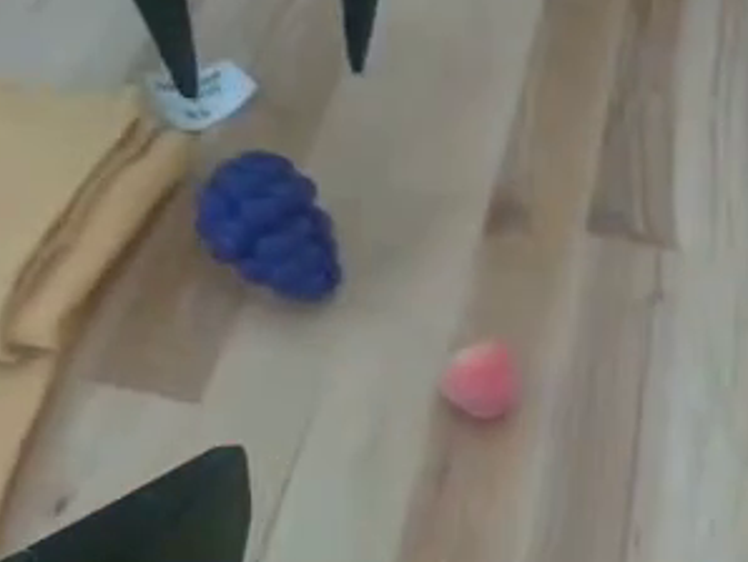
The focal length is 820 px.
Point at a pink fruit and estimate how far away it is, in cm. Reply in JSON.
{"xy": [480, 380], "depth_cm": 29.1}
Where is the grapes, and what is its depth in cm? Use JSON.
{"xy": [267, 227], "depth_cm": 30.7}
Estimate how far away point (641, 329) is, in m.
0.328
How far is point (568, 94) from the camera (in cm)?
39.8
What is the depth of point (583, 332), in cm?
32.7
